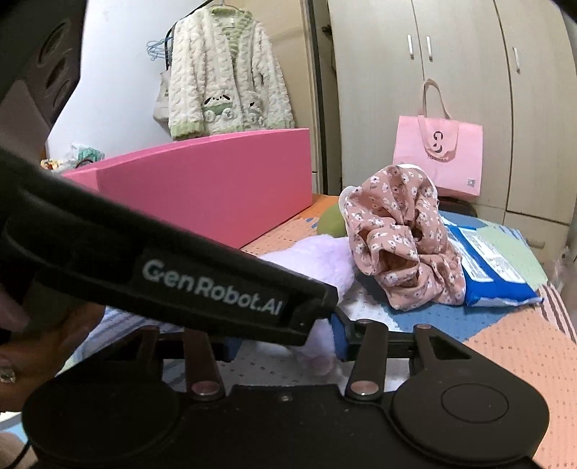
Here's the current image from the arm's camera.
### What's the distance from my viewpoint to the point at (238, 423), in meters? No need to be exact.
0.05 meters

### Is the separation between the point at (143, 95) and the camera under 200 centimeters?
yes

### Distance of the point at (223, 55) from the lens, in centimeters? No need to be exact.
84 centimeters

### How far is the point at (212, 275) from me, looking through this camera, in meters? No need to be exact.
0.06 meters

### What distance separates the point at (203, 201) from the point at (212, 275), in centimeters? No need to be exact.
17 centimeters

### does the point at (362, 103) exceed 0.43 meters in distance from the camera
yes

